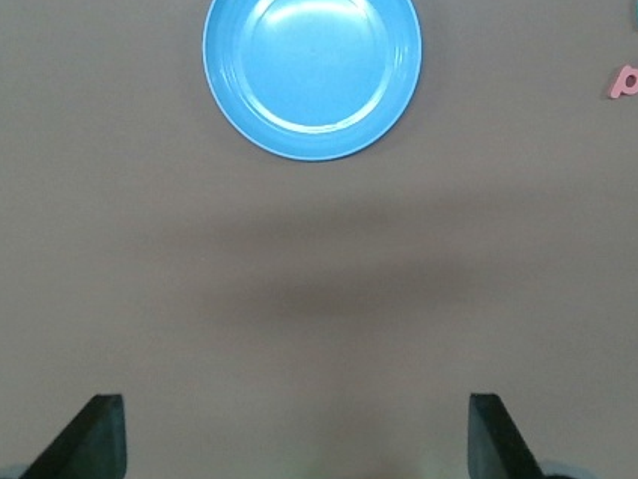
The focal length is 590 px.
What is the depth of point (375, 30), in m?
0.538
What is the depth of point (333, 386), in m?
0.627
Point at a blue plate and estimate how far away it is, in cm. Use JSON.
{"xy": [312, 35], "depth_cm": 54.2}
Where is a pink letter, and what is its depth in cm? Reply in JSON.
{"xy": [629, 80], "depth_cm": 55.1}
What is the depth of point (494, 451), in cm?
12.2
